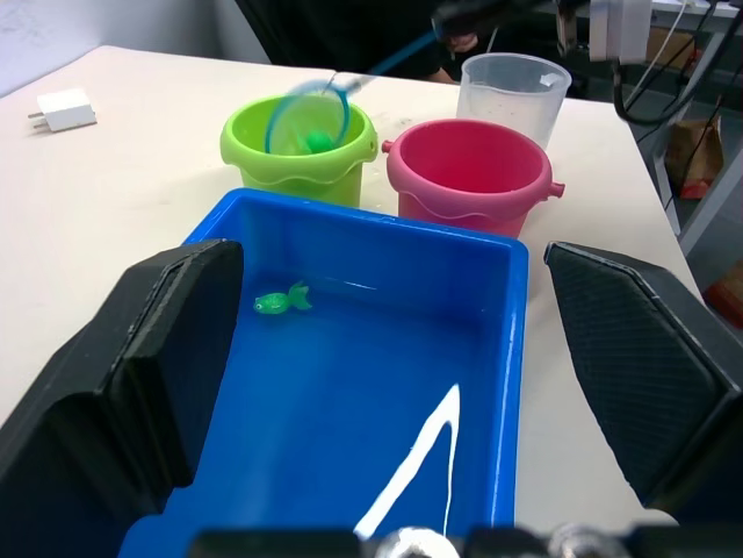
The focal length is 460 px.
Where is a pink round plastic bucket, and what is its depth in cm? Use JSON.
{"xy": [476, 174], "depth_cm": 35.2}
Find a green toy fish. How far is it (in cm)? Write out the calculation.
Location: (274, 302)
Endpoints: (255, 302), (305, 295)
Size in pixels = sqrt((305 - 255)^2 + (302 - 295)^2) = 50 px
Actual size ≈ 3.3 cm
Distance = focal length * actual size / size in pixels = 460 * 3.3 / 50 = 30.4 cm
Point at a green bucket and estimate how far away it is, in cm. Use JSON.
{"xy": [323, 177], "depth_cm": 29.5}
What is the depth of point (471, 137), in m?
0.342
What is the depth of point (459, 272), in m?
0.270
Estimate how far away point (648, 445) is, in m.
0.066
